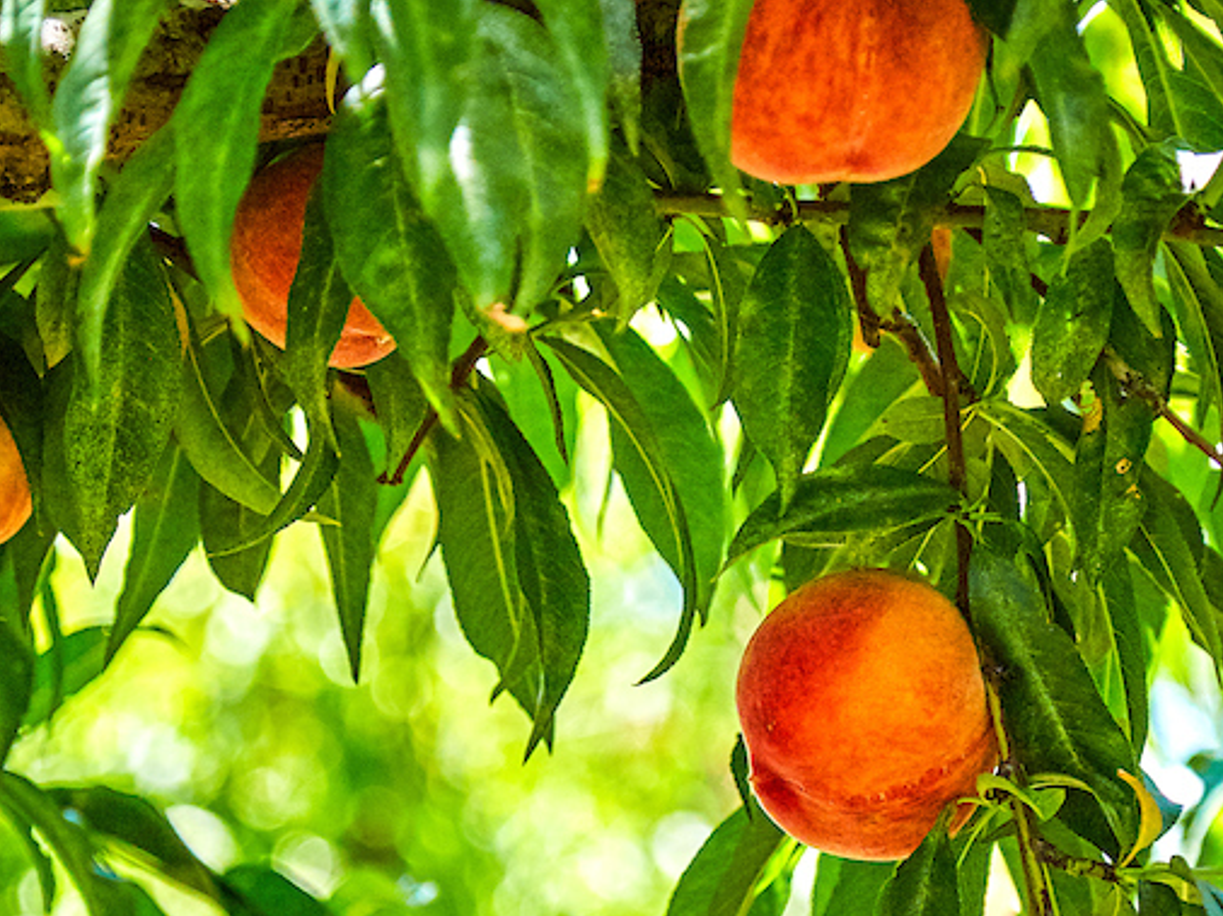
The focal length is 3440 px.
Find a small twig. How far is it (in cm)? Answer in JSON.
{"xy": [948, 407], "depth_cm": 90.4}
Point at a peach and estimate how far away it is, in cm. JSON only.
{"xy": [854, 51], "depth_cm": 83.5}
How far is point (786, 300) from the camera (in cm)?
90.7
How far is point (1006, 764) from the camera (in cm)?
87.7
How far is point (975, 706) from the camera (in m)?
0.890
